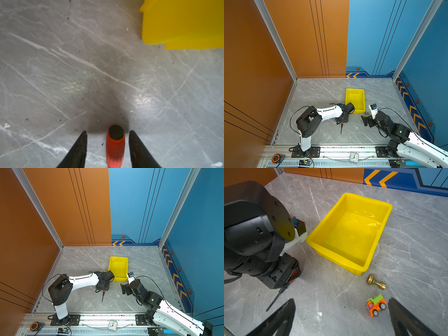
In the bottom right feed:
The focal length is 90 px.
the surface at (355, 309) depth estimate	236 mm
camera range to the surface at (283, 176)	632 mm
the small orange-and-green toy truck at (376, 305) camera depth	211 mm
distance camera to the brass knob at (375, 282)	241 mm
